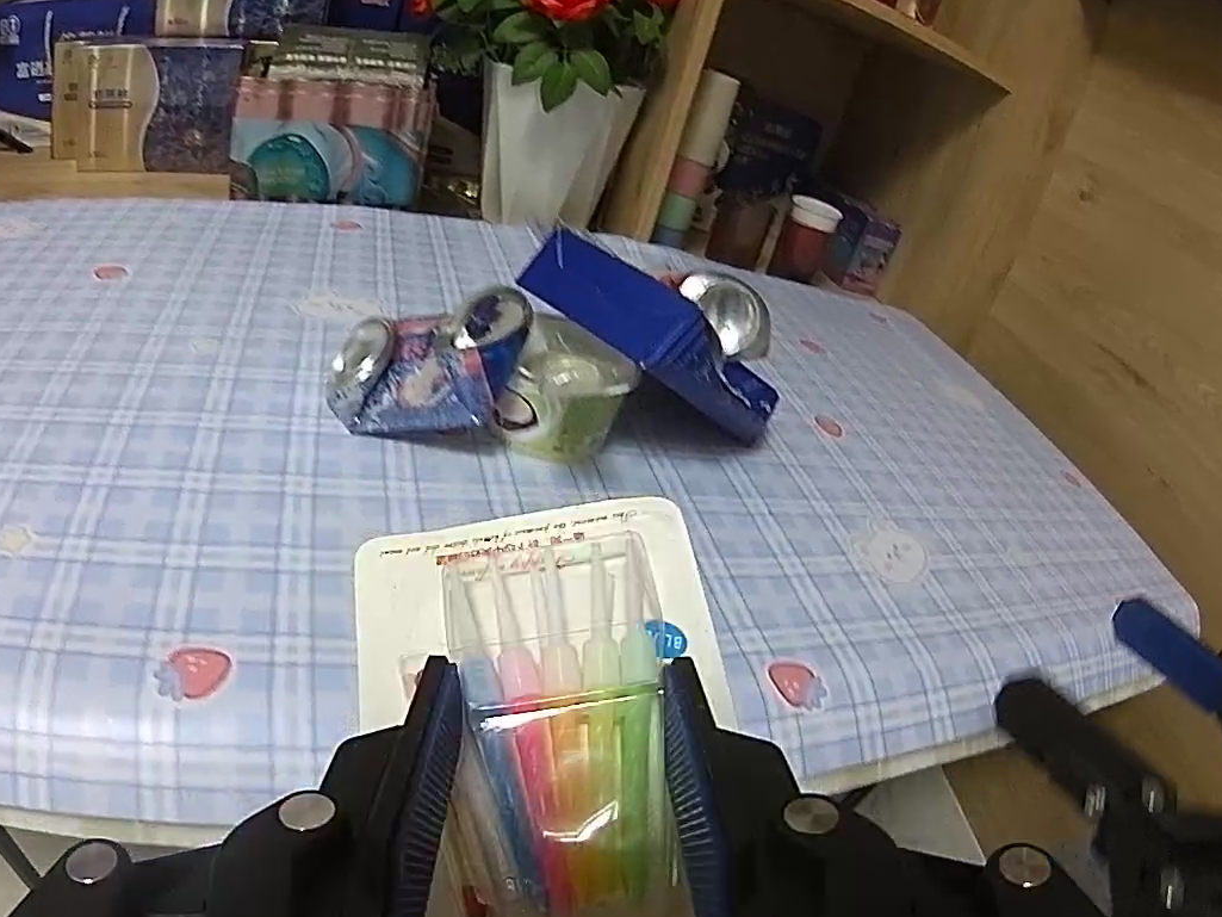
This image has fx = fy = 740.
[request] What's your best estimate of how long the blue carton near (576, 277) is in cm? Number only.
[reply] 17.5
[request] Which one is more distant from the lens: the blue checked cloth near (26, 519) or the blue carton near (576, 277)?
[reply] blue carton
